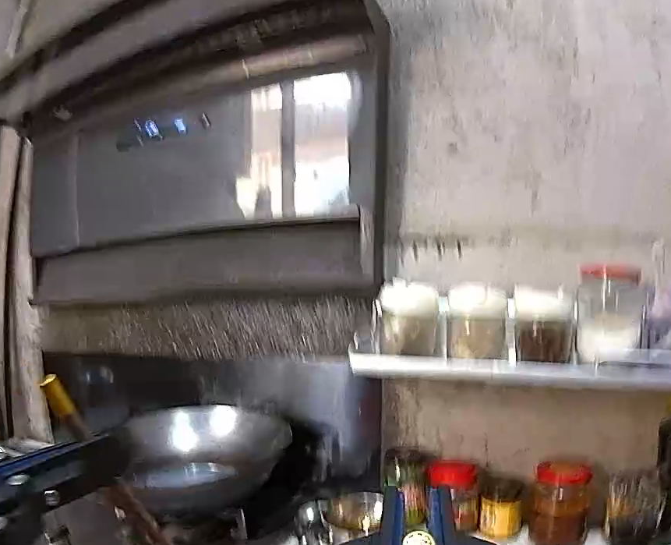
depth to the point at (x=376, y=122) (inches): 27.8
the point at (x=598, y=456) camera distance (inches): 24.1
range to the point at (x=247, y=47) (inches): 29.3
the point at (x=141, y=397) distance from lens (inches): 37.5
